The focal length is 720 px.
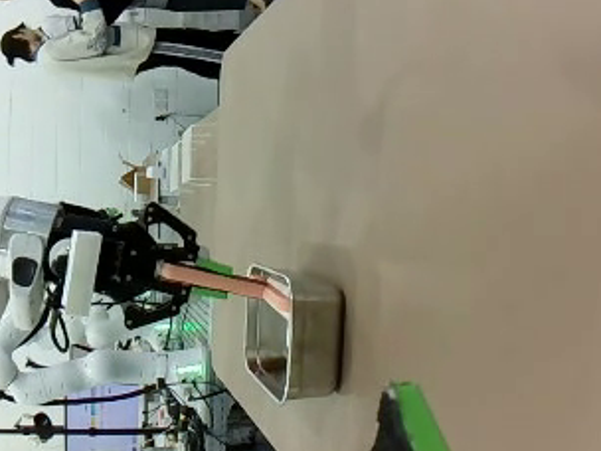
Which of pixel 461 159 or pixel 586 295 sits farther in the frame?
pixel 461 159

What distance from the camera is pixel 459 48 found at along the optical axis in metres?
0.49

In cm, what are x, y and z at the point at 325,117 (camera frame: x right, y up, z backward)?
(2.7, 11.3, -75.1)

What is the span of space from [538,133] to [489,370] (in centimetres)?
15.1

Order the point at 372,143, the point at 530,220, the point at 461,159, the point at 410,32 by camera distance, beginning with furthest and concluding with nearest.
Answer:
the point at 372,143 > the point at 410,32 > the point at 461,159 > the point at 530,220

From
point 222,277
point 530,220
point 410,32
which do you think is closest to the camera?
point 530,220

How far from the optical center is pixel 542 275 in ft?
1.29

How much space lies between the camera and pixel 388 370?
0.58 meters

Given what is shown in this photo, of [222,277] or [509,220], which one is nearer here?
[509,220]

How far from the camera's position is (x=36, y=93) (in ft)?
14.50

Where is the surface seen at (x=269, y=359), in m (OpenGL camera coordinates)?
(-0.033, -0.154, -0.818)

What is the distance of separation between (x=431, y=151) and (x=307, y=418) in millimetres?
377

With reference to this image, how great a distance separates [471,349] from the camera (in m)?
0.46

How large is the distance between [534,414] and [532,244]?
97mm

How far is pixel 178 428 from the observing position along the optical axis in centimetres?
240.4

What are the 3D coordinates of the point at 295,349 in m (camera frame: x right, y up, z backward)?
(-0.003, -0.113, -0.652)

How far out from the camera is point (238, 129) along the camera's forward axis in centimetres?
116.3

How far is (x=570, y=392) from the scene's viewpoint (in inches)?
14.23

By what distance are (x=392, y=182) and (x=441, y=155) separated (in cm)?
8.5

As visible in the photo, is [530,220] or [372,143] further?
[372,143]

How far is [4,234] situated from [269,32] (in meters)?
0.50

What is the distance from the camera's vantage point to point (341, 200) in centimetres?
70.3

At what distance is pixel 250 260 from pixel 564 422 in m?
0.73
